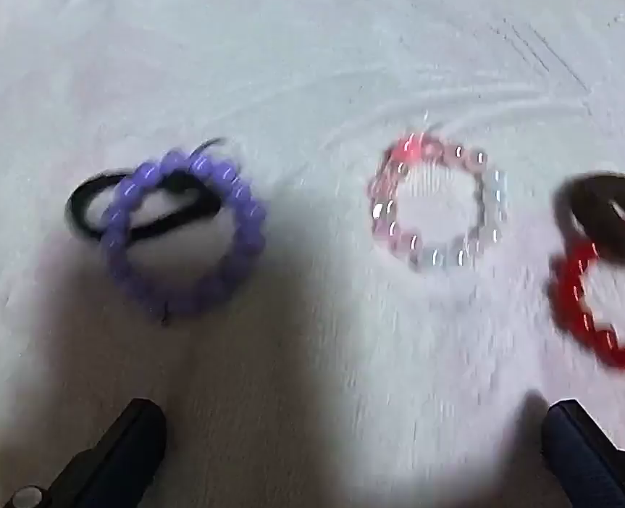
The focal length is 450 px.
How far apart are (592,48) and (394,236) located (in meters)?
0.18

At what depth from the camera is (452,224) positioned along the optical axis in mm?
123

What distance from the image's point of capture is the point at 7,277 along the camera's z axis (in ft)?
0.41

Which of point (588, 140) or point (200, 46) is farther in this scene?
point (200, 46)

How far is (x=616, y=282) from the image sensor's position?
113 millimetres

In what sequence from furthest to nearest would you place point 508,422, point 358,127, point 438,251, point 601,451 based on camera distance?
point 358,127 → point 438,251 → point 508,422 → point 601,451

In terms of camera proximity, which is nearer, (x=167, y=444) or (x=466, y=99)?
(x=167, y=444)

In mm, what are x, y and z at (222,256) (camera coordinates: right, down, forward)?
(-25, 0, 121)

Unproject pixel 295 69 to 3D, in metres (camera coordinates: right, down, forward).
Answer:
(-0.008, -0.073, 0.165)

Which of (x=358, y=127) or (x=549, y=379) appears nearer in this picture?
(x=549, y=379)

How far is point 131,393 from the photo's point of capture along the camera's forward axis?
103 mm

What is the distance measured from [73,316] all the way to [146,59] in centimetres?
12.1

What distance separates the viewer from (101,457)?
77mm

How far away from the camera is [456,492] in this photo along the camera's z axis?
88 millimetres

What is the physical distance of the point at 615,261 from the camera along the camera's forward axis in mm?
117

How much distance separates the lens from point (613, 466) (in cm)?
6.4

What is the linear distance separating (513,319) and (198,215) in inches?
3.65

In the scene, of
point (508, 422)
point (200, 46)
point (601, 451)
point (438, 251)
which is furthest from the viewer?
point (200, 46)

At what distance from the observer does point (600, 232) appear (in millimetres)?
120

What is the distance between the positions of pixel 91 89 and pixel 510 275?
7.06 inches

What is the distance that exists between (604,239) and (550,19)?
0.16m

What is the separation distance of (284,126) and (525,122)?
8.9 cm

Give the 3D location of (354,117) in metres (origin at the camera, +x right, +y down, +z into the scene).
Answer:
(0.014, -0.047, 0.148)
